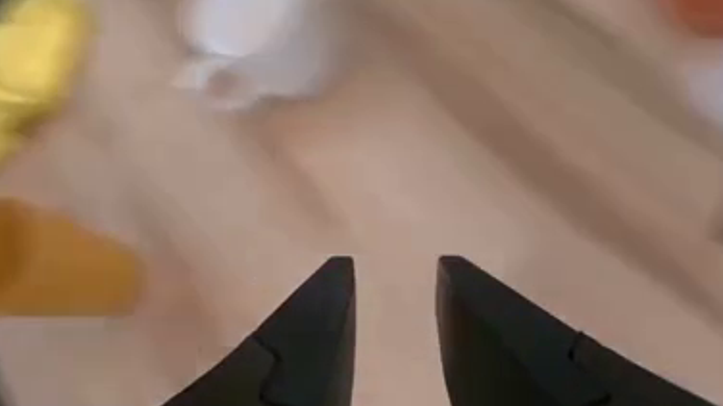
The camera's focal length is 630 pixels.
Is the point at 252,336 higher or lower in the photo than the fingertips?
lower
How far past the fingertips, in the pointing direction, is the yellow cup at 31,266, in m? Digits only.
0.272
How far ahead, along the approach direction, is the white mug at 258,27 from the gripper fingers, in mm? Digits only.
349
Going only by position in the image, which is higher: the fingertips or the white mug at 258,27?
the white mug at 258,27
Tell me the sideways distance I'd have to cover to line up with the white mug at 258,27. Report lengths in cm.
7.2 left
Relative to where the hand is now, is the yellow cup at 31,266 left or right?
left
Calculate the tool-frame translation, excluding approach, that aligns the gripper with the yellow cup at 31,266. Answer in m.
0.222 left; 0.149 down
